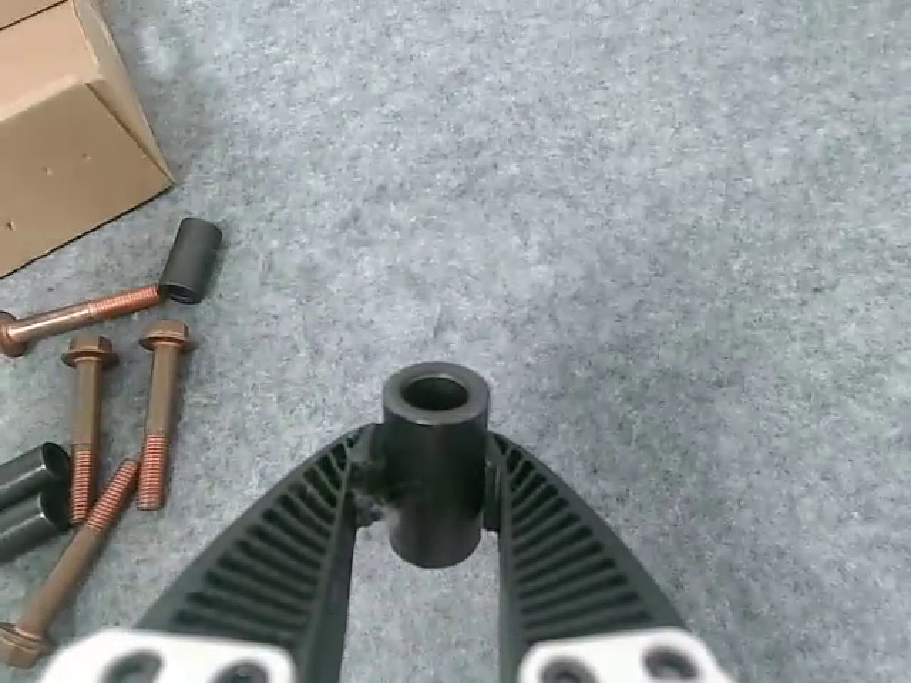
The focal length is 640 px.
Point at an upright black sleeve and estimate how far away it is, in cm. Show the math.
Position in the image: (434, 429)
Opposite edges: (371, 462), (486, 468)
Span in the image = √((486 − 371)² + (468 − 462)²) = 115 px
True span ≈ 2.0 cm
Distance = focal length × true span / span in the image = 640 × 2.0 / 115 = 11.1 cm
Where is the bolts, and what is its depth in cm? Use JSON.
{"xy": [158, 413], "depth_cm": 25.0}
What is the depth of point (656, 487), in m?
0.226
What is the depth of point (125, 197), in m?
0.300
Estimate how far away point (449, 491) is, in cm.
11.1
